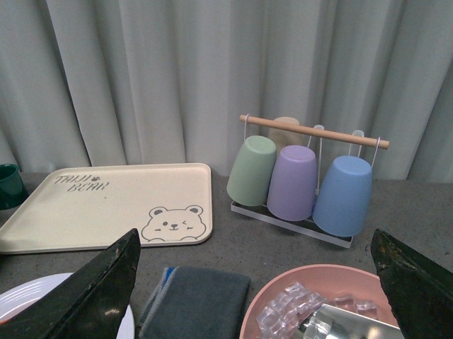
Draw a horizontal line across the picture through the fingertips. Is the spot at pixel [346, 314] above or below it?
In the picture, the spot at pixel [346, 314] is below the fingertips.
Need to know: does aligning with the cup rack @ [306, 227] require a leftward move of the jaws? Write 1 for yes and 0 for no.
0
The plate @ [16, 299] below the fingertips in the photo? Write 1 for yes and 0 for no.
1.
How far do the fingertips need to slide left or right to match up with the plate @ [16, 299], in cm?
Approximately 28.4 centimetres left.
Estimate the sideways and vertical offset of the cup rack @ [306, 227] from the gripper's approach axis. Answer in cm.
You'd move 13.0 centimetres right and 26.2 centimetres down.
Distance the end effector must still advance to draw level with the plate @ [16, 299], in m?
Still 0.157 metres.
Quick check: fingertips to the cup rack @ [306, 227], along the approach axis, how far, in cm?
Close to 30.5 centimetres.
